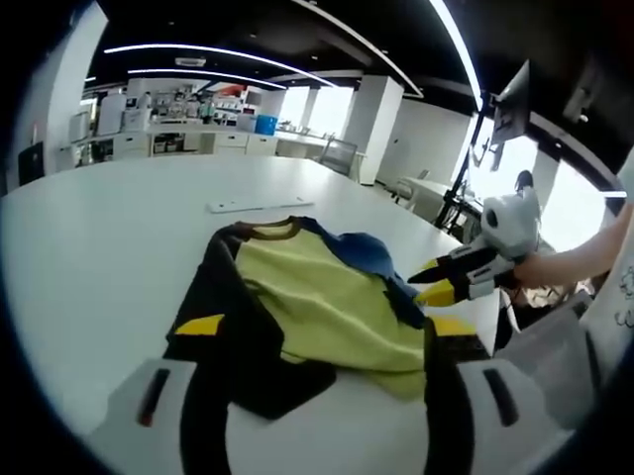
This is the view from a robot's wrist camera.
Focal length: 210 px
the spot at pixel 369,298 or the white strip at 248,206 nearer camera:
The spot at pixel 369,298.
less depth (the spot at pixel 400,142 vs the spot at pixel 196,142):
The spot at pixel 196,142.
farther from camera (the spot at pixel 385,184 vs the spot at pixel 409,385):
The spot at pixel 385,184.
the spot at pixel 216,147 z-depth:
1.94 meters.
